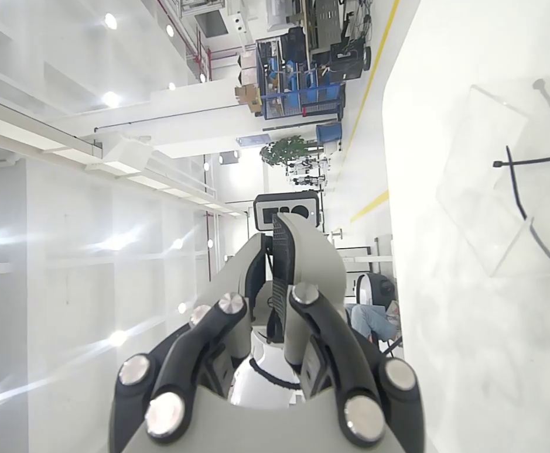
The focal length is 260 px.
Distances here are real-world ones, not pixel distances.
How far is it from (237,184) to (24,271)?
474.7cm

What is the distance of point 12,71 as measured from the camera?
3276mm

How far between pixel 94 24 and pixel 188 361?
5993mm

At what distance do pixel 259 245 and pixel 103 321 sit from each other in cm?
517.5

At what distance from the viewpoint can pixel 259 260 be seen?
10.7cm

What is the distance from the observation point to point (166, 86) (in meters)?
5.438

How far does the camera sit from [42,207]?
12.651 feet

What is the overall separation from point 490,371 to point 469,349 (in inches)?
1.16

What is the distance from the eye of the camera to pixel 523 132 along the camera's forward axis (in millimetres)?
188

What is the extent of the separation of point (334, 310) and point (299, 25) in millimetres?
4714

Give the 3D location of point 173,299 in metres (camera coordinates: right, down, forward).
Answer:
(-2.237, 1.604, 5.580)

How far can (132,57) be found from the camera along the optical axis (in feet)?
15.507

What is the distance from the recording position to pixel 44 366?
11.177 feet

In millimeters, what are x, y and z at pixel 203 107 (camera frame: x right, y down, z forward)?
(-1486, -2447, 5359)

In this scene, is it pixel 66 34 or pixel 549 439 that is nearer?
pixel 549 439

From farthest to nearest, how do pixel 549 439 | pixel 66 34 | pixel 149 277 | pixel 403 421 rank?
pixel 149 277, pixel 66 34, pixel 549 439, pixel 403 421

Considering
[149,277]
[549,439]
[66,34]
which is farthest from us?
[149,277]

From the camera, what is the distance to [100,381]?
3994 millimetres

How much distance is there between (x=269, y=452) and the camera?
0.176 ft

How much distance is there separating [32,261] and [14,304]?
580 mm

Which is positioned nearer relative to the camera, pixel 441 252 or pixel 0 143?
pixel 441 252

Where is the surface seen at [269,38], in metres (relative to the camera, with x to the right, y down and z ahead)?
(-0.099, -3.155, 4.444)

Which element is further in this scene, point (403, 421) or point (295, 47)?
point (295, 47)
